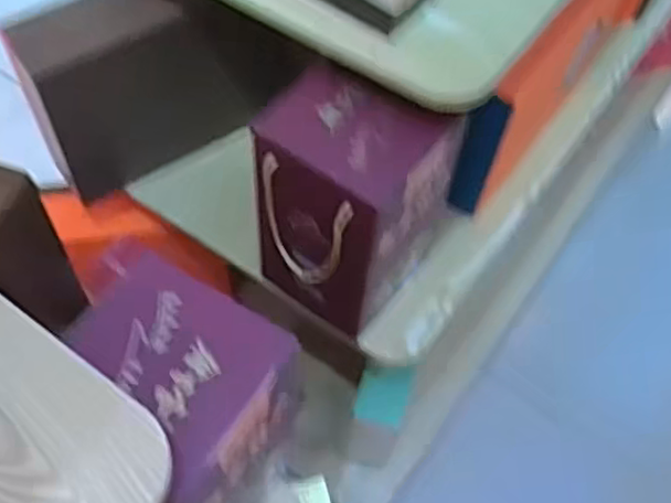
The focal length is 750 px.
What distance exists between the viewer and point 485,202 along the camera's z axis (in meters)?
1.062

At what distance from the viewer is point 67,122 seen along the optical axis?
96.1 centimetres

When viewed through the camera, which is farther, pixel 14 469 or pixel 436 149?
pixel 436 149

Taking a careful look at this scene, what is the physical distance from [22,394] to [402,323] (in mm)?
555

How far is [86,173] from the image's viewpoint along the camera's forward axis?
102.8 cm

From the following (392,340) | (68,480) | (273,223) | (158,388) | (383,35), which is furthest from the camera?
(392,340)

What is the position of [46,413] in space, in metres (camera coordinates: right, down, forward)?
(-0.206, 0.116, 0.530)

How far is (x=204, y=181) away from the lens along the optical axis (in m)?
1.059

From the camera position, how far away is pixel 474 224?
3.455 feet

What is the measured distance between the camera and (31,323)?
1.870 ft

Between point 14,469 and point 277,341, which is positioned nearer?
point 14,469

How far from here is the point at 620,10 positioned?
1148 mm

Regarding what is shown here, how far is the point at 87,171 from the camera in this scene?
1.027 m

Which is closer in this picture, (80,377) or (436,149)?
(80,377)

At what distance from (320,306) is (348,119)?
0.902 feet

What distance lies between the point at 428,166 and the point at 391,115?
0.066m

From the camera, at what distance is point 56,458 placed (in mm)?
512

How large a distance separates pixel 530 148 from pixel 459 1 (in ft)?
1.186

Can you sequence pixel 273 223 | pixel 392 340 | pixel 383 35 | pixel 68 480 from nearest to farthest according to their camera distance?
pixel 68 480 → pixel 383 35 → pixel 273 223 → pixel 392 340

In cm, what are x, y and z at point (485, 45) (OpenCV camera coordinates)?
(14.8, -20.4, 75.1)

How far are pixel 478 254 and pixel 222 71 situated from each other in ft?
1.418

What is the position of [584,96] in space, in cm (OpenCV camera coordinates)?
(39.1, -24.4, 119.9)

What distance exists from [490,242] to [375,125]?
367mm
